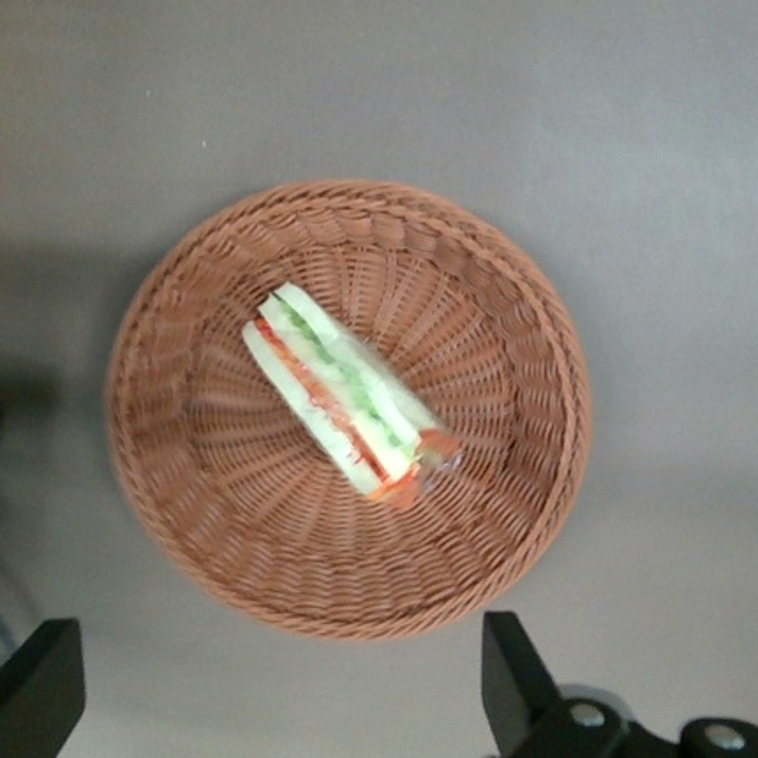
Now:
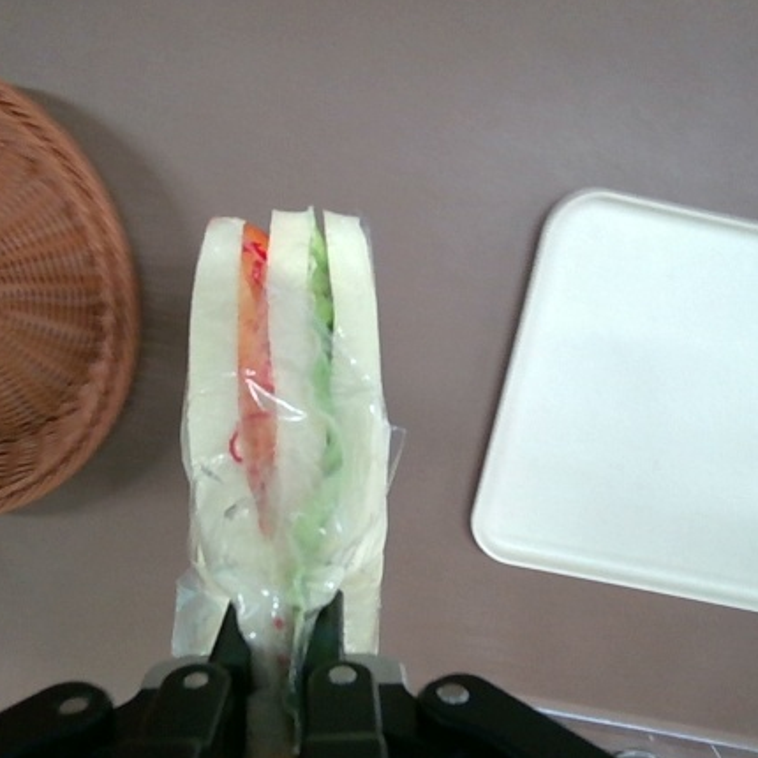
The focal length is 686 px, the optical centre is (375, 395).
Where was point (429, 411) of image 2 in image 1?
out of view
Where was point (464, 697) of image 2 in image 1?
on the gripper
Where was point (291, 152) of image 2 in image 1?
[709, 249]
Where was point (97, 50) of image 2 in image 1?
[516, 158]
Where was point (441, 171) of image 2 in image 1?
out of view
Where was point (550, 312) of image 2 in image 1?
out of view
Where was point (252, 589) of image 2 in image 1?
moved
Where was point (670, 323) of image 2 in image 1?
out of view
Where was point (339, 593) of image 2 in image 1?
moved
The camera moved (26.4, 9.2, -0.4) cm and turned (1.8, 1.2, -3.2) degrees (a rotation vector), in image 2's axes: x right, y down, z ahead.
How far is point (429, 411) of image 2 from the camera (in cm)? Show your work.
In image 1: out of view, so can't triangulate
Depth by eye ≈ 48.6 cm
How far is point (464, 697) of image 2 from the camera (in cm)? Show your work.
In image 1: it moves with the camera, so can't triangulate
Depth by eye ≈ 10.7 cm
